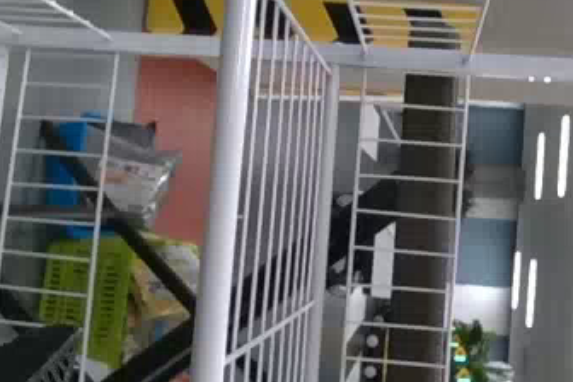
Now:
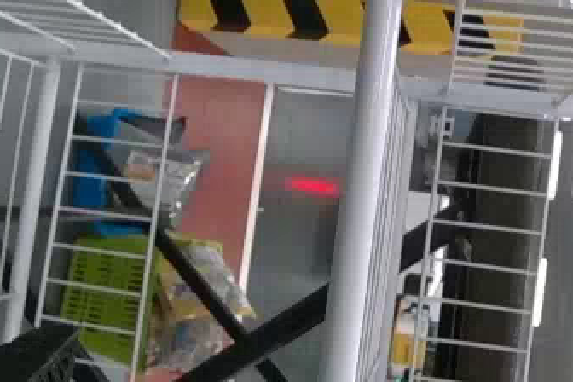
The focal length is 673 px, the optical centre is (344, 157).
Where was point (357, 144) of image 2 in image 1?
[225, 59]
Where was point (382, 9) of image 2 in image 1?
out of view
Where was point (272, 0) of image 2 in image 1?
hidden
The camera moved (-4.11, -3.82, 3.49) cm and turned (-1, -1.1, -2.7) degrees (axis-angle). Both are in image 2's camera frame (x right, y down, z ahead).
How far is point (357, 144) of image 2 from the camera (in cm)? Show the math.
Match in image 1: (225, 59)
Lens distortion: small
Corrected for the turn = (225, 59) rotated by (1, 1.1, 2.7) degrees = (243, 42)
Shift in x = 243 - 357 = -114 px
Pixels from centre = 243 - 344 = -101 px
Depth = (focal length × move right - pixels from centre × move ahead) / shift = (673 × (-4.11) - (-101) × 3.49) / (-114) = (-2766.03 - (-352.49)) / (-114) = -2413.54 / (-114) = 21.2 cm
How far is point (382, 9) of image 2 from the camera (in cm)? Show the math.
Match in image 1: out of view, so can't triangulate
Estimated depth ≈ 21.3 cm
